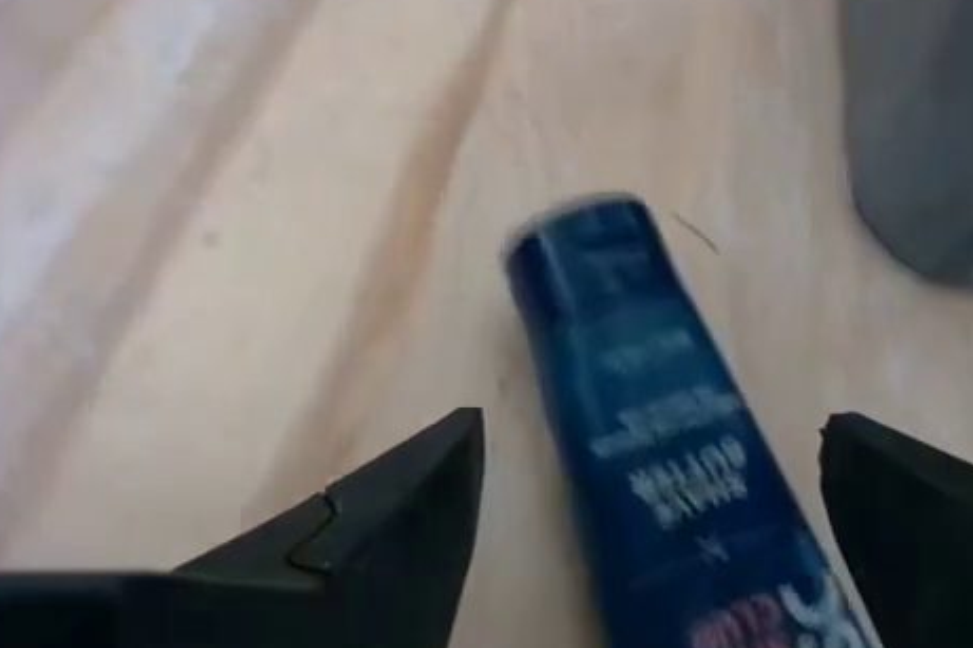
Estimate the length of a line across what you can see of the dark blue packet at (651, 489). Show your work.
Actual size: about 3.2 cm
Endpoints: (579, 527), (761, 433)
Size in the image = sqrt((761 - 579)^2 + (527 - 433)^2) = 205 px
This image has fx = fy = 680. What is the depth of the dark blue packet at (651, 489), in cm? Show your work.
Distance from the camera = focal length * actual size / size in the image = 680 * 3.2 / 205 = 10.6 cm
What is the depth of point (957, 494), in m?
0.074
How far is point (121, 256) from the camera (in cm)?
13.4
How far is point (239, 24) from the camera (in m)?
0.167
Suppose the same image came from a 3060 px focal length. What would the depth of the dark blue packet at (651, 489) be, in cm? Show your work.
Distance from the camera = focal length * actual size / size in the image = 3060 * 3.2 / 205 = 47.8 cm
